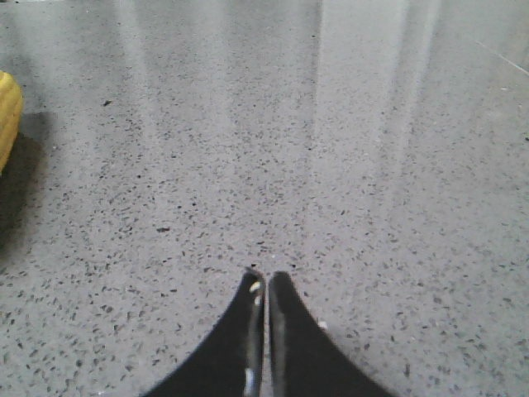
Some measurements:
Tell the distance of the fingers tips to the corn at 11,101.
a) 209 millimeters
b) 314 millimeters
a
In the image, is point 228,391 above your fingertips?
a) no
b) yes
a
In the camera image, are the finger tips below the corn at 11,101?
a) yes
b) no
a
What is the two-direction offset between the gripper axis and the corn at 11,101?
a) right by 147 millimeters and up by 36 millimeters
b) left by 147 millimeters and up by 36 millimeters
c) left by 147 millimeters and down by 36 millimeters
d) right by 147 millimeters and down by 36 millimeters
b
